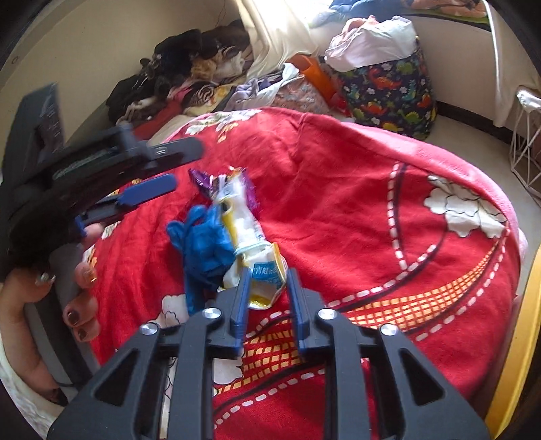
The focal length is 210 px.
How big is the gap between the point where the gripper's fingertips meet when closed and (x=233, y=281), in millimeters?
25

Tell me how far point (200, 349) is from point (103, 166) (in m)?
0.081

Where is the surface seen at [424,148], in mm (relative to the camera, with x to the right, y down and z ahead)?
(158, -76, 157)

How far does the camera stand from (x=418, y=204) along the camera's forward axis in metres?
0.121

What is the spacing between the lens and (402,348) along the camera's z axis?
0.052 m

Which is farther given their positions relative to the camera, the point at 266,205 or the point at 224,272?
the point at 266,205

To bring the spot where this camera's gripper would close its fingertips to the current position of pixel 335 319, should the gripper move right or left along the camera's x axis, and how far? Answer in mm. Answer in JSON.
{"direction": "right", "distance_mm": 25}

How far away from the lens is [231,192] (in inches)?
5.97

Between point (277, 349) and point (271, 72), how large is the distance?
1.516 meters

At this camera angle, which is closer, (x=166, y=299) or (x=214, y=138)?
(x=166, y=299)

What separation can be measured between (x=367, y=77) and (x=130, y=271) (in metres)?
1.033

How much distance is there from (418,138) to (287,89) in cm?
78.1

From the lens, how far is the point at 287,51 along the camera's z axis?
1091mm

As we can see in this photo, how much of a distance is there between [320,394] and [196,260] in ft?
0.358

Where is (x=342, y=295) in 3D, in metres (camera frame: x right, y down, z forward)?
(0.043, 0.043, 0.112)

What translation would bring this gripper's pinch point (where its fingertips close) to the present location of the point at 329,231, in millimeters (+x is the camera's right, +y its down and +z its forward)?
(43, -30, 20)

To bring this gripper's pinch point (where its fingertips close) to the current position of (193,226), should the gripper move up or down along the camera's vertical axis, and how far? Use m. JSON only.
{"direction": "up", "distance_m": 0.034}

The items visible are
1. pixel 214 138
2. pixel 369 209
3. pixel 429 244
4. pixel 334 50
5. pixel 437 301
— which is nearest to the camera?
pixel 437 301

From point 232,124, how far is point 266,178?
7.56 inches

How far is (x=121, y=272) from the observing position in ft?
0.621

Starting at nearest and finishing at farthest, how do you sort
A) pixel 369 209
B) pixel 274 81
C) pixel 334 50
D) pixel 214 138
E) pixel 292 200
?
pixel 369 209 → pixel 292 200 → pixel 214 138 → pixel 334 50 → pixel 274 81

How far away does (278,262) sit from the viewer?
4.88 inches

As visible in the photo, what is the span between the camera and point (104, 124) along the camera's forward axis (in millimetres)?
1290

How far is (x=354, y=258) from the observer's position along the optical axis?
128 millimetres

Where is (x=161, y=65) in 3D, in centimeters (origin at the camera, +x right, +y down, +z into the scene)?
(-80.7, -118.4, 105.6)

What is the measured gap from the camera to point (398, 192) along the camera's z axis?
13.1cm

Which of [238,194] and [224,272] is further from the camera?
[238,194]
